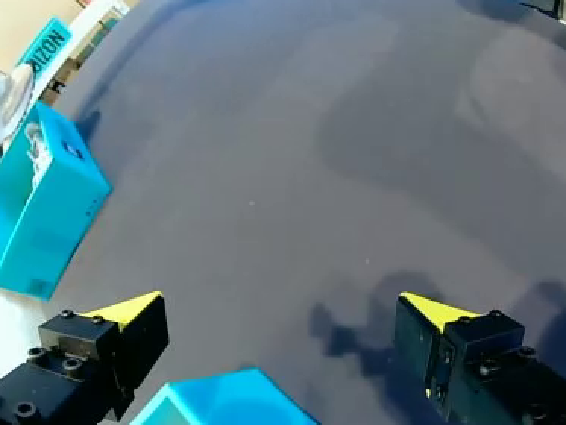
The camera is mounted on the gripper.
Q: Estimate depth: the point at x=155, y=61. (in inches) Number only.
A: 24.8
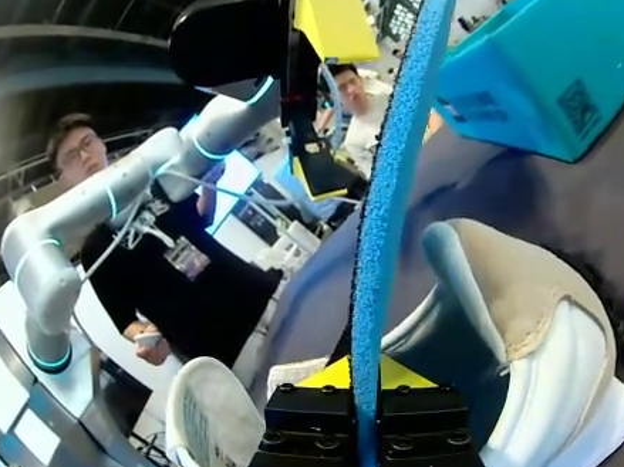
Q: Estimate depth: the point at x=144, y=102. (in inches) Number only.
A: 203.5
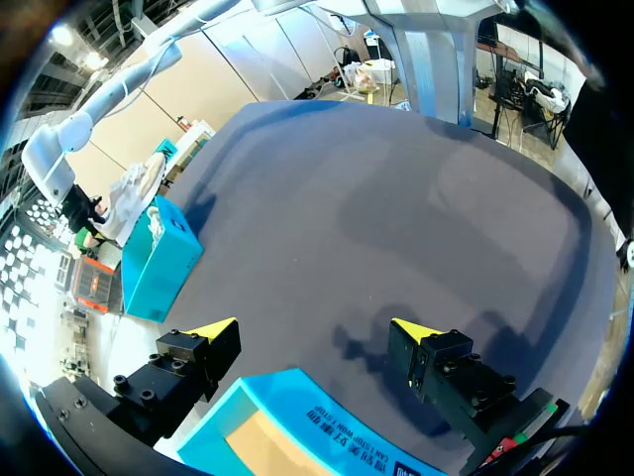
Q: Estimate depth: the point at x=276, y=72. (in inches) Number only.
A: 70.3
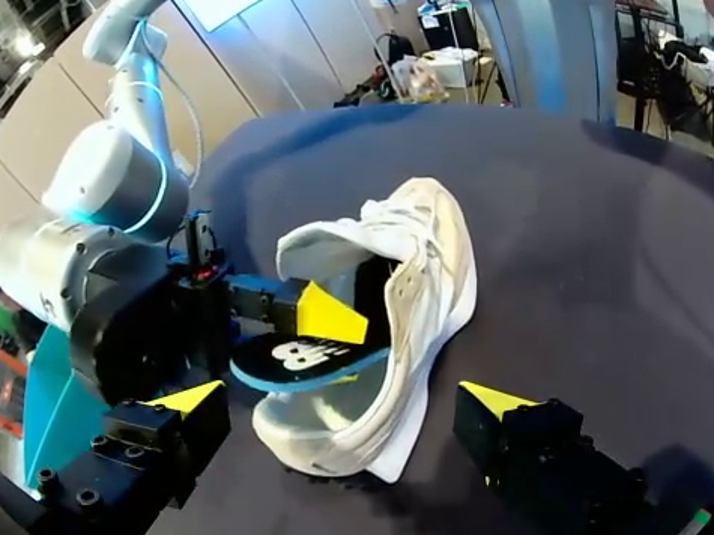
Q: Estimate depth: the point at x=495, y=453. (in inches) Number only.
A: 2.8
